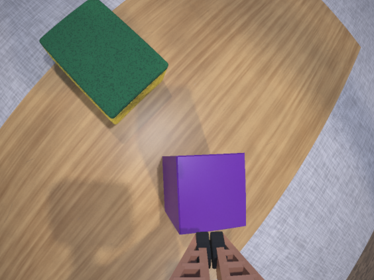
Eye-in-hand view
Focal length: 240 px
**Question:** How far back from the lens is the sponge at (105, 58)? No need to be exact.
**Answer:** About 7 inches.

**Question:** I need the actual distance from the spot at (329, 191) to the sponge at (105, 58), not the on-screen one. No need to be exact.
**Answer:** About 11 inches.

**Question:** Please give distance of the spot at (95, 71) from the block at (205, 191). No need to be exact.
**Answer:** About 5 inches.

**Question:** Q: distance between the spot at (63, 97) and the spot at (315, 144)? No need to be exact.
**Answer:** About 11 inches.

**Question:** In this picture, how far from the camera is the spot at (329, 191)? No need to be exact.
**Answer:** About 10 inches.

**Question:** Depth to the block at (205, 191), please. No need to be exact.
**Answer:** About 6 inches.

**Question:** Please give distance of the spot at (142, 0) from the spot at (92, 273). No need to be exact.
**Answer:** About 11 inches.

